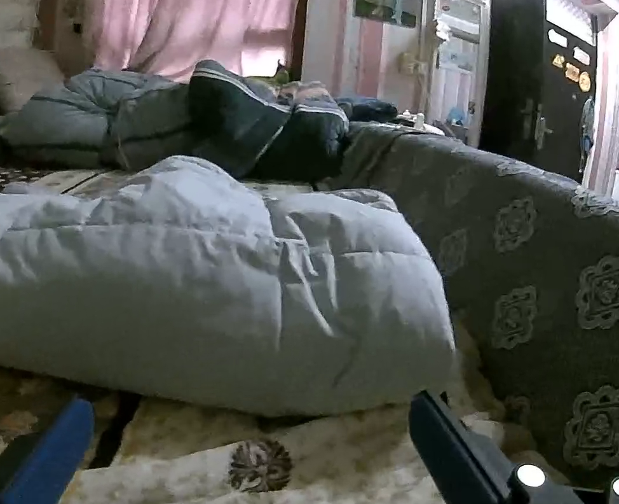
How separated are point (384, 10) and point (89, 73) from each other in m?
1.81

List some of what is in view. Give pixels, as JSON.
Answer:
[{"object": "grey patterned padded wall", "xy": [598, 307]}]

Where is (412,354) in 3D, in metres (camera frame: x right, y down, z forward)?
(0.085, 0.080, 0.300)

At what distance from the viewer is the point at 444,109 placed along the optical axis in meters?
2.50

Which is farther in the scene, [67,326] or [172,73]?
[172,73]

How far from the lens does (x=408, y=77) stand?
2.35m

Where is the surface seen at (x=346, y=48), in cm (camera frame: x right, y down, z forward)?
(27.3, -128.4, 224.0)

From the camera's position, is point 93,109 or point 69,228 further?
point 93,109

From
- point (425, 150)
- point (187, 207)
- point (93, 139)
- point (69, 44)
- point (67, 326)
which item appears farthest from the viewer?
point (69, 44)

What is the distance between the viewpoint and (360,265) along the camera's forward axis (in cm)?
34.6

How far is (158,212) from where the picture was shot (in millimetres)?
328

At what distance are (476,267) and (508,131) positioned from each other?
235.4cm

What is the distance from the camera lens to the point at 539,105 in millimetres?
2114

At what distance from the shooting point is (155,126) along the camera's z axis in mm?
1307

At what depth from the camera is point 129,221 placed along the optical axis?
0.32m

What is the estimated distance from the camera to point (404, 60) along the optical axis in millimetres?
2305

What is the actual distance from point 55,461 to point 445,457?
98 mm

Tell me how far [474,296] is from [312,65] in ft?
7.00
